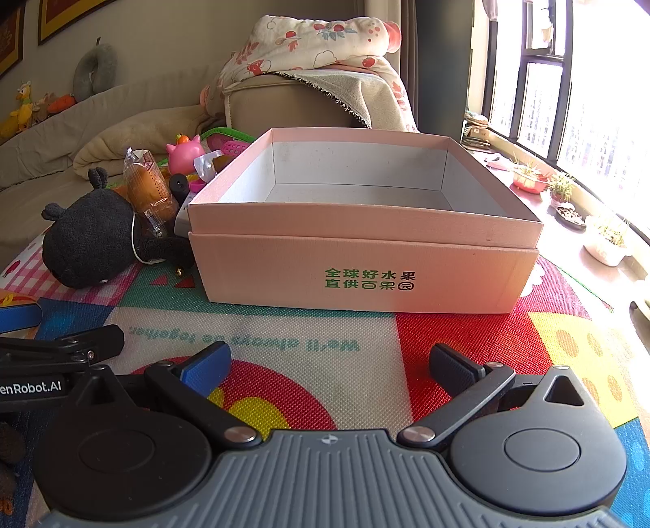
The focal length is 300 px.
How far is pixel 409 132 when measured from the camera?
0.284 metres

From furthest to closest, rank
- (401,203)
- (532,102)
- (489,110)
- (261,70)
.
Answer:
1. (489,110)
2. (532,102)
3. (261,70)
4. (401,203)

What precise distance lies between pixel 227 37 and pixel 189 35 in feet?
0.573

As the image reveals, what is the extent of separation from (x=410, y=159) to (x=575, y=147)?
2436 mm

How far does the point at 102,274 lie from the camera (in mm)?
178

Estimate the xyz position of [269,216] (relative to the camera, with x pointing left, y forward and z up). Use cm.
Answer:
(2.9, 14.2, 2.8)

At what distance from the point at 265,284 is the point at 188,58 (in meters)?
1.297

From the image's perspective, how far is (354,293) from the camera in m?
0.168

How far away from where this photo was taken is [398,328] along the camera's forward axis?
6.64 inches

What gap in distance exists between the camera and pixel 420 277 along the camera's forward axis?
0.520 feet

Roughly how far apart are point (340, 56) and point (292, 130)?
24.5 centimetres

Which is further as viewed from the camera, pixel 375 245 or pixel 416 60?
pixel 416 60

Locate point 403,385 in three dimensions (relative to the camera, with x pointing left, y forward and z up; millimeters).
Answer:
(-36, 138, -54)

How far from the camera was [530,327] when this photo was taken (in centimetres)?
16.5

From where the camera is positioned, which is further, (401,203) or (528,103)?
(528,103)

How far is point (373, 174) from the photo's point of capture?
1.032 feet

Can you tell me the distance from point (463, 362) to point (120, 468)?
10.9cm

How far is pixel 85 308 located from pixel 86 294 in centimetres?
1.7

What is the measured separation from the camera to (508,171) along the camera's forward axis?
6.979 feet

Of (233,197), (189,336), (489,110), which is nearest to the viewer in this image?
(189,336)

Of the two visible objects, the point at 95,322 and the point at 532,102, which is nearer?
the point at 95,322

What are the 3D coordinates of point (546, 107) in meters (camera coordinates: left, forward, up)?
(-1.906, 1.853, 1.464)

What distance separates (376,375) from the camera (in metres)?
0.144
